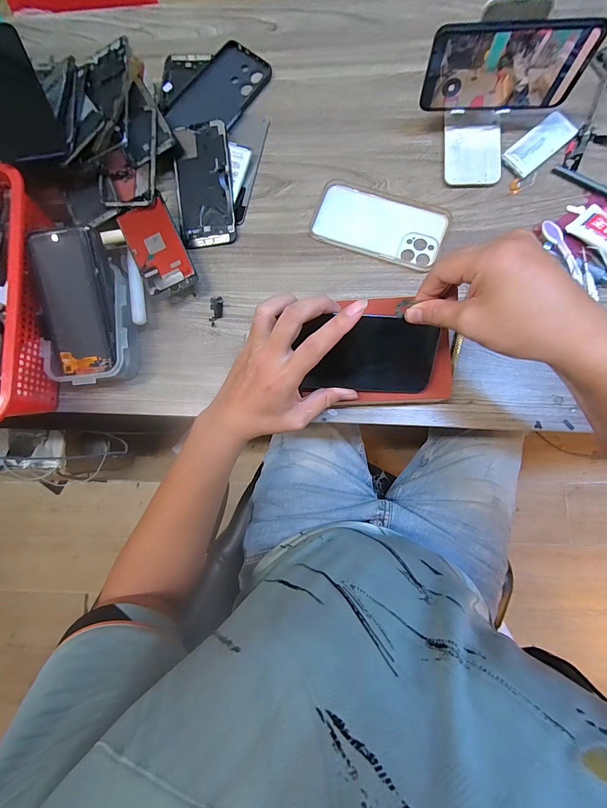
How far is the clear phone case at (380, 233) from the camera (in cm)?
41.6
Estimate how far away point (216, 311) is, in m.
0.423
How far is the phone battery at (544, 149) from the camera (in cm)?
40.5
